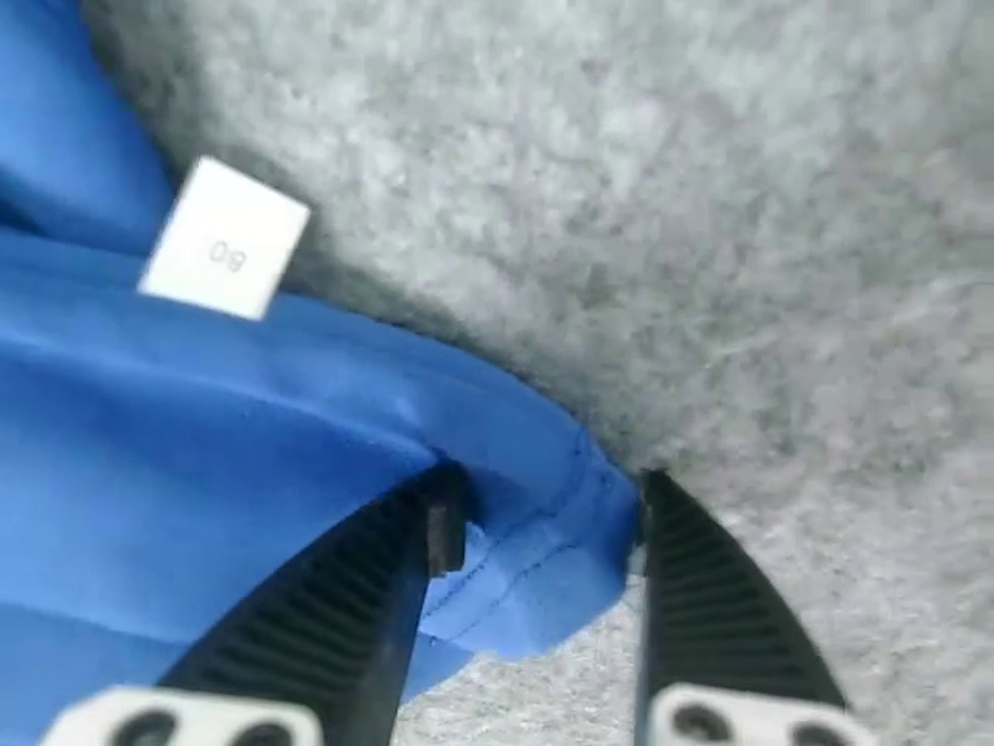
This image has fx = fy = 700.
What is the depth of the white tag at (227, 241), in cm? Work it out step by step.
Real span ≈ 1.8 cm
Opposite edges: (199, 305), (255, 180)
Apparent span = √((255 − 199)² + (305 − 180)²) = 137 px
Depth = focal length × real span / apparent span = 700 × 1.8 / 137 = 9.2 cm
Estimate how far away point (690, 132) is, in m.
0.081
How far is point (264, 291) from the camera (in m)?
0.093
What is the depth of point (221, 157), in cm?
8.8
